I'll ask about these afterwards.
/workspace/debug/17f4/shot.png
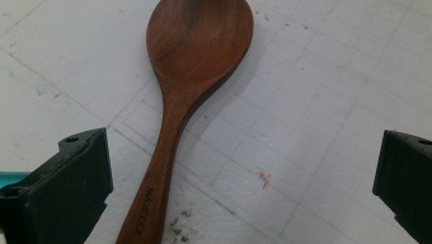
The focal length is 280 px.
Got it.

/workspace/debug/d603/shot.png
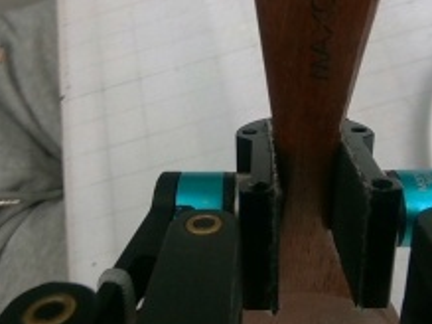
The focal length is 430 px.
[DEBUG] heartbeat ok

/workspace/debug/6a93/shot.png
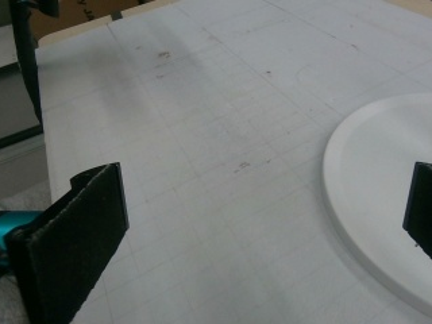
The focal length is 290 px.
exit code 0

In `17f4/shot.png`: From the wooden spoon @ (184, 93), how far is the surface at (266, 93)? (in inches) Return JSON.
{"estimate_in": 2.2}
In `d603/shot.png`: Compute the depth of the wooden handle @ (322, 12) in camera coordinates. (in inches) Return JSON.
{"estimate_in": 2.6}
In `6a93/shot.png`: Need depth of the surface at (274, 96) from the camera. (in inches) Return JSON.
{"estimate_in": 12.4}
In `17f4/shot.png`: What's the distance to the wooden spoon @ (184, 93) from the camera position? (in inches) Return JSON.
{"estimate_in": 6.8}
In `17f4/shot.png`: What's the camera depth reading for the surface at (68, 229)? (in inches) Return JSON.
{"estimate_in": 2.7}
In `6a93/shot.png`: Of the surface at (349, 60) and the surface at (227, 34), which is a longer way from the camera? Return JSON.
{"estimate": "surface at (227, 34)"}
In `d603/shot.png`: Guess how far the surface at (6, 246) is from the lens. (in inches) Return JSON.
{"estimate_in": 13.5}
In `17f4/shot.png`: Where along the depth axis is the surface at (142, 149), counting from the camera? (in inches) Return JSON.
{"estimate_in": 6.8}
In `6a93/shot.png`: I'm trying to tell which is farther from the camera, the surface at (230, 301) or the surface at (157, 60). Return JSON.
{"estimate": "surface at (157, 60)"}
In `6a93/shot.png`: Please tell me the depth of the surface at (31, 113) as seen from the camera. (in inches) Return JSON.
{"estimate_in": 59.2}
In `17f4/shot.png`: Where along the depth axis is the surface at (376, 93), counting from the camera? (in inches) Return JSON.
{"estimate_in": 7.2}
